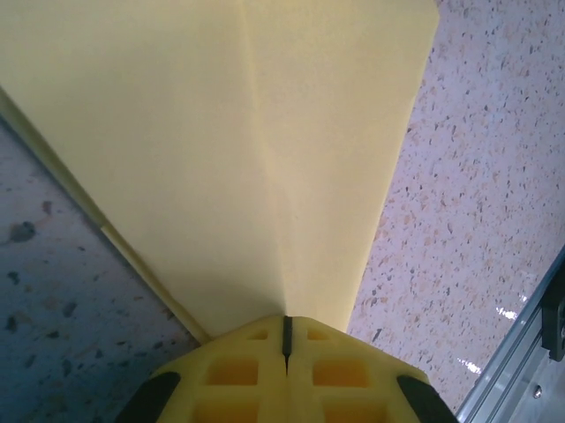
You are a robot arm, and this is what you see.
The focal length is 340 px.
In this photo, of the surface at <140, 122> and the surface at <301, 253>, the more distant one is the surface at <301, 253>.
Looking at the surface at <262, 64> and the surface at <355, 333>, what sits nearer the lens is the surface at <262, 64>.
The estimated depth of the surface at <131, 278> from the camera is 6.9 centimetres.
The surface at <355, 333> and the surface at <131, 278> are 7.8 centimetres apart.
